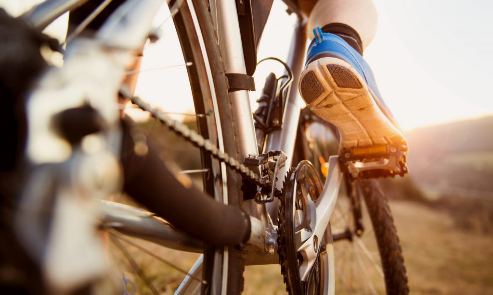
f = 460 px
If you stretched a string from the crank arm @ (321, 216) straight to the shoe sole @ (347, 104), how long would it be?
a: 30.0 cm b: 17.2 cm c: 9.8 cm
=> b: 17.2 cm
Can you estimate how far the black sock @ (345, 34) is from the spot at pixel (108, 120)?
a: 49.5 cm b: 84.5 cm c: 17.0 cm d: 29.0 cm
=> a: 49.5 cm
Nearer to camera: the black sock @ (345, 34), or the bicycle chain @ (199, 141)?
a: the black sock b: the bicycle chain
=> b: the bicycle chain
Along the viewing direction, how far away is the shoe sole @ (347, 104)?
a: 111.7 cm b: 68.2 cm
=> b: 68.2 cm
What's the 3D distance the bike frame tube @ (291, 110) to the bicycle chain @ (199, 141)?
a: 33.5 cm b: 56.0 cm
=> a: 33.5 cm
Need depth of the spot at pixel (373, 196) from the camera.
a: 14.3 cm b: 27.1 cm c: 51.4 cm d: 97.3 cm
=> d: 97.3 cm
